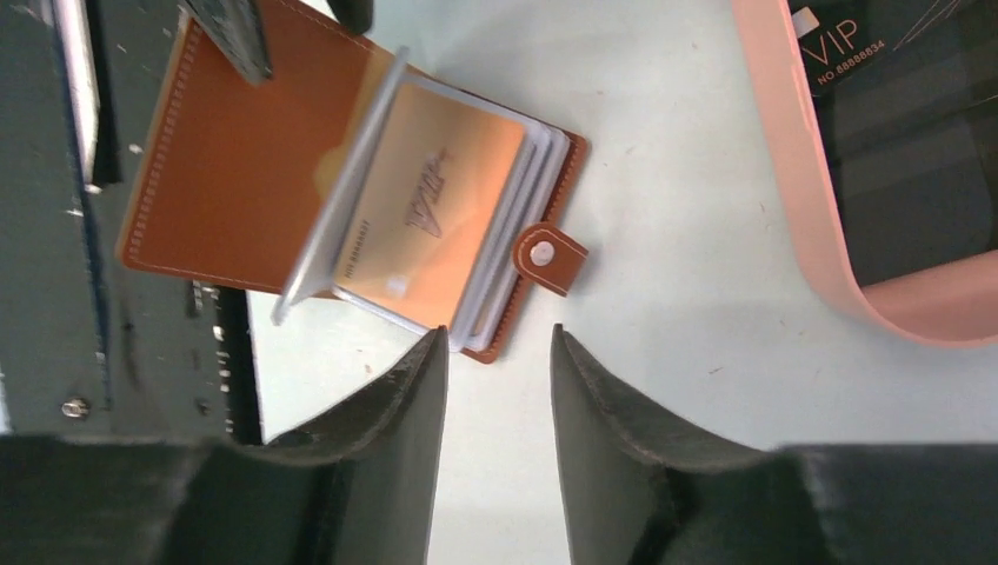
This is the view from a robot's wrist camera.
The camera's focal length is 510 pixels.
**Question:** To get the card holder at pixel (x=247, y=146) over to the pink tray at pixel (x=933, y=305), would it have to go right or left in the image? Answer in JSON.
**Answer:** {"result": "right"}

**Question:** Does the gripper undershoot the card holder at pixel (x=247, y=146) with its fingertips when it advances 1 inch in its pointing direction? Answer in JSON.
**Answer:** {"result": true}

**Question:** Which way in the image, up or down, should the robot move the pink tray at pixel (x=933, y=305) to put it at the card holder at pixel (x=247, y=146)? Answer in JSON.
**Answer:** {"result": "up"}

